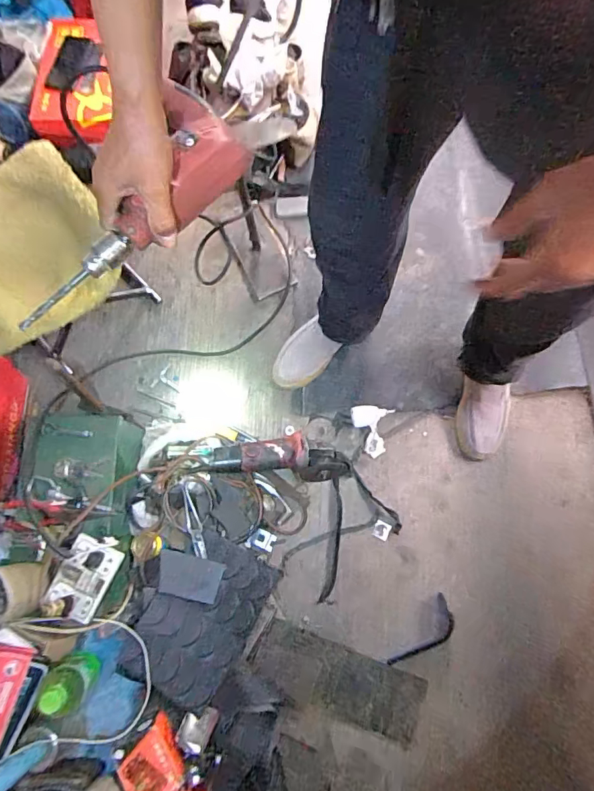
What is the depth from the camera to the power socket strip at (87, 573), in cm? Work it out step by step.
Edge pixels: (106, 538), (63, 618)
True size parallel to the image plane: about 14.2 cm
Size in the image = sqrt((106 - 63)^2 + (618 - 538)^2) = 91 px
Focal length: about 470 px
Distance = focal length * true size / size in the image = 470 * 14.2 / 91 = 73.3 cm
